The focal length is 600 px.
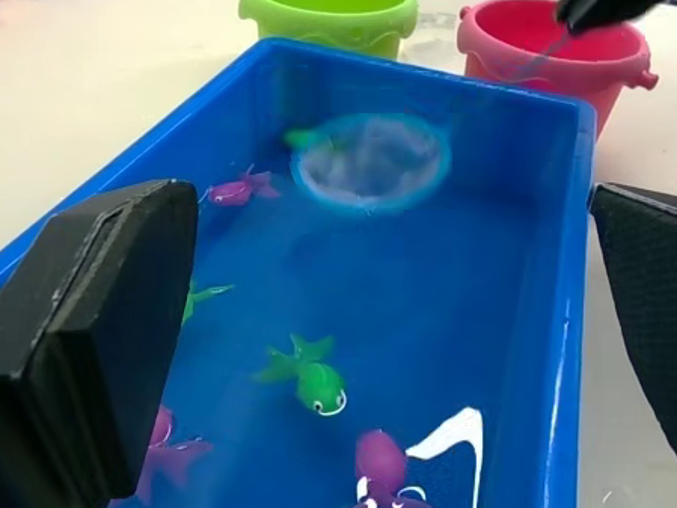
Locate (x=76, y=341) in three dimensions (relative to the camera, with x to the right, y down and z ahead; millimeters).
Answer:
(-26, 9, 58)

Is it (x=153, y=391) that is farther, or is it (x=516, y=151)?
(x=516, y=151)

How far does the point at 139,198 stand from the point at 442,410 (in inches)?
7.06

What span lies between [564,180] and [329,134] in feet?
0.46

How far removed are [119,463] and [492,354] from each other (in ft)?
0.67

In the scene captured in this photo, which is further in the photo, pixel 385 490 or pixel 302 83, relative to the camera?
pixel 302 83

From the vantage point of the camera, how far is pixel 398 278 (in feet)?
0.94

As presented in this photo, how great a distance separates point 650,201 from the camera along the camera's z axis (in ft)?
0.26

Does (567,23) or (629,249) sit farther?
(567,23)

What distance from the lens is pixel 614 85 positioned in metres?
0.30

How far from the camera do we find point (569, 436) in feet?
0.52

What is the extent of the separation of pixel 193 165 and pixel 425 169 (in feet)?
0.41

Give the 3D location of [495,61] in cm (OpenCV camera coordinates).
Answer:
(8.7, -10.7, 31.9)

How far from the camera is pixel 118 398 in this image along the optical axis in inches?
2.57

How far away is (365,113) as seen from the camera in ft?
1.10

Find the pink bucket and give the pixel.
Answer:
(555, 42)

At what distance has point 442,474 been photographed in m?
0.21

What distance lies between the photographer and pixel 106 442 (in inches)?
2.59
